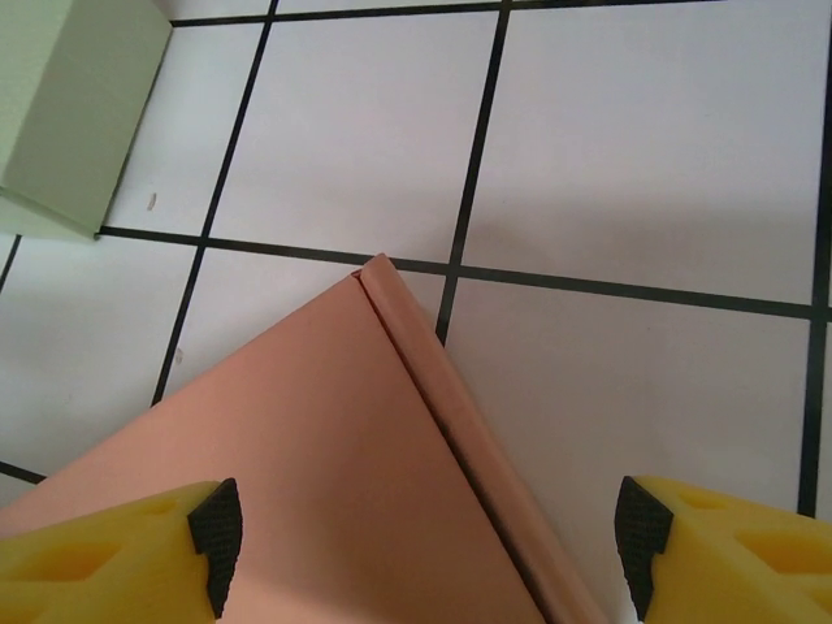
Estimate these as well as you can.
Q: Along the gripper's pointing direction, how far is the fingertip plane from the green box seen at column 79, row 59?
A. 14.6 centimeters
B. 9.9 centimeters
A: A
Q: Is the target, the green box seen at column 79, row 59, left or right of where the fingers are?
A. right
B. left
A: B
